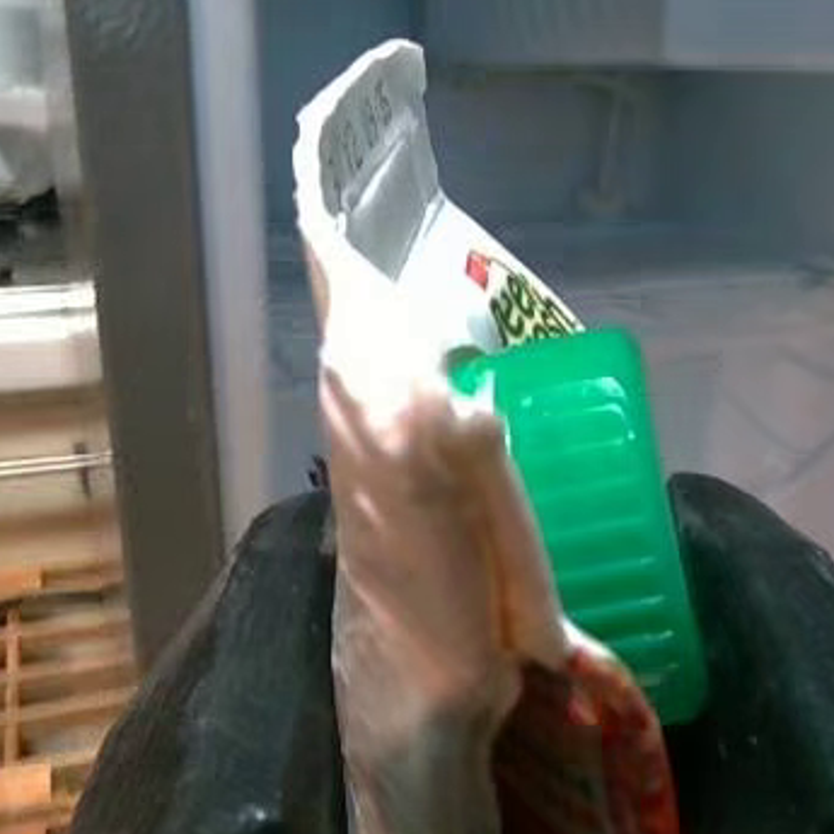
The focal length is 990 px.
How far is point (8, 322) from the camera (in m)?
0.638
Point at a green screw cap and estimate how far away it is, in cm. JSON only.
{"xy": [571, 397], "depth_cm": 6.9}
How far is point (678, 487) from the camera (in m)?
0.080
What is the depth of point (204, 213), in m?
0.191
